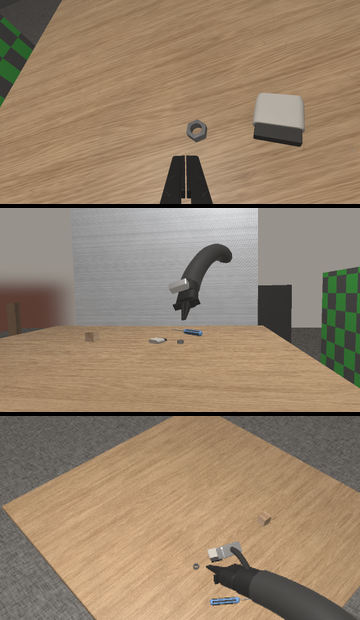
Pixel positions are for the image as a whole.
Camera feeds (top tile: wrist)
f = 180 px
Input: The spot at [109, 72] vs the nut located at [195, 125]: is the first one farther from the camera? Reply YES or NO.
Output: YES.
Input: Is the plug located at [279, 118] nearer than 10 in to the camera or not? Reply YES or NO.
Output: YES.
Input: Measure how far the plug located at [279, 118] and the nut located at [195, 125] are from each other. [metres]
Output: Measured point to point, the plug located at [279, 118] and the nut located at [195, 125] are 0.067 m apart.
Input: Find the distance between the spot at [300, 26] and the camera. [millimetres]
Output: The camera is separated from the spot at [300, 26] by 204 mm.
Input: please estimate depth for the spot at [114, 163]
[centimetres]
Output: In camera coordinates, the spot at [114, 163] has a depth of 16.8 cm.
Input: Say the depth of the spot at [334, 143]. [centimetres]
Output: From where the picture was taken, the spot at [334, 143] is about 12.8 cm away.
